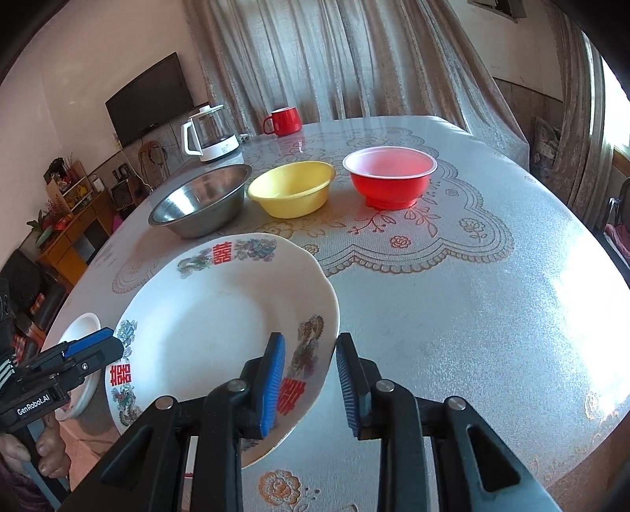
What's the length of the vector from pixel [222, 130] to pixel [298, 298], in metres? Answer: 0.689 metres
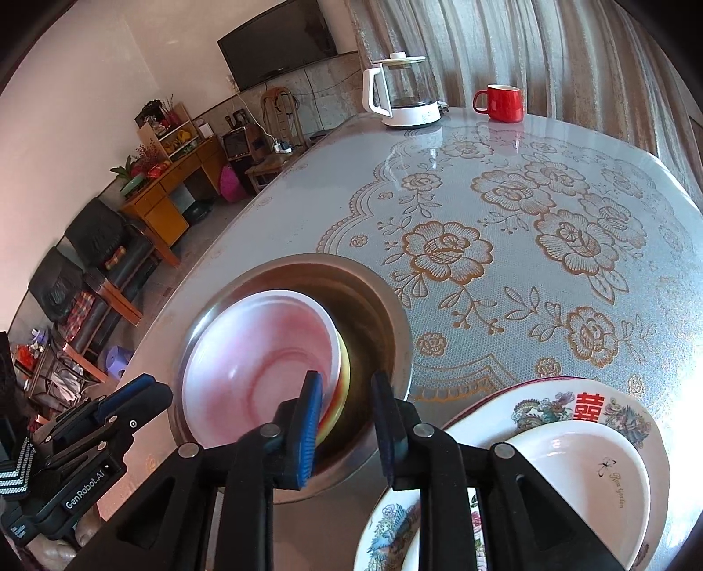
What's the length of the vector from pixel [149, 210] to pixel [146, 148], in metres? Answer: 0.796 metres
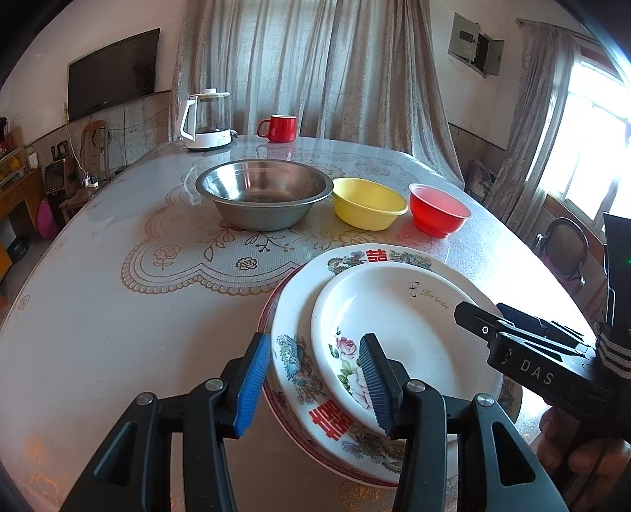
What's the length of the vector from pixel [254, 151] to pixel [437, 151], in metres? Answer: 1.780 metres
